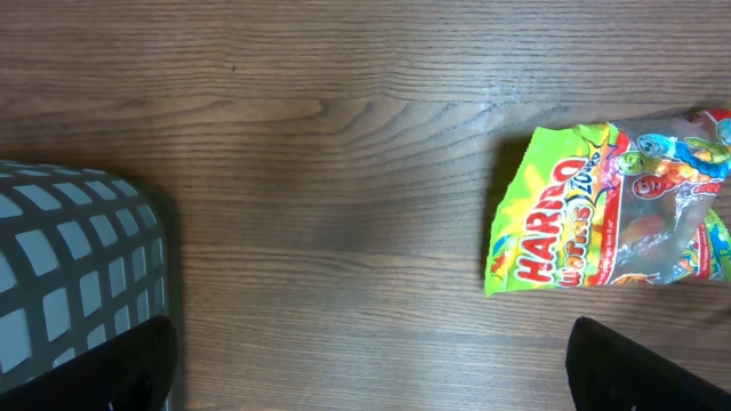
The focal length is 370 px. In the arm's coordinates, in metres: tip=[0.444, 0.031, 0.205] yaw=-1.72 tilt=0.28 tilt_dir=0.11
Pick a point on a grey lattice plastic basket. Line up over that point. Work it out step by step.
Grey lattice plastic basket: at (82, 233)
Going straight down, the gripper lands at: (384, 200)
Error right in the image ≈ -0.160 m
Error up in the image ≈ -0.001 m
Image right, in the arm's axes = (cos(yaw), sin(yaw)) = (cos(-1.72), sin(-1.72)) = (-0.149, -0.989)
Image up, in the arm's axes = (-sin(yaw), cos(yaw)) = (0.989, -0.149)
Move = error right × image right + error up × image up = -0.160 × (-0.149, -0.989) + (-0.001) × (0.989, -0.149) = (0.023, 0.158) m
Target = tip + move = (0.444, 0.031) + (0.023, 0.158) = (0.467, 0.189) m
Distance to move = √(0.023² + 0.158²) = 0.160 m
Already lined up (within 0.02 m)? 0.160 ≥ 0.02, so no
